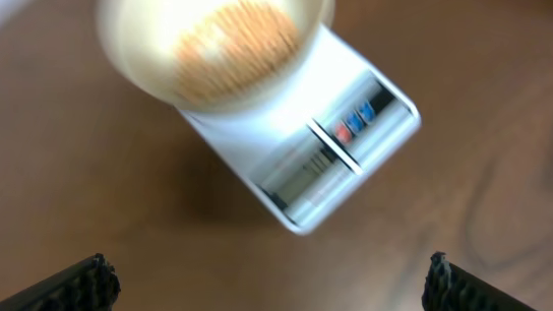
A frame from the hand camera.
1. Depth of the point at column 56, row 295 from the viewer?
The point at column 56, row 295 is at a depth of 7.2 cm.
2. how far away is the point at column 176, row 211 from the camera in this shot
The picture puts the point at column 176, row 211 at a depth of 30.4 cm.
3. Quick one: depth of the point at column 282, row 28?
From the lens, the point at column 282, row 28 is about 29.5 cm away.
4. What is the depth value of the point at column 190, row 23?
The camera depth at the point at column 190, row 23 is 31.1 cm.
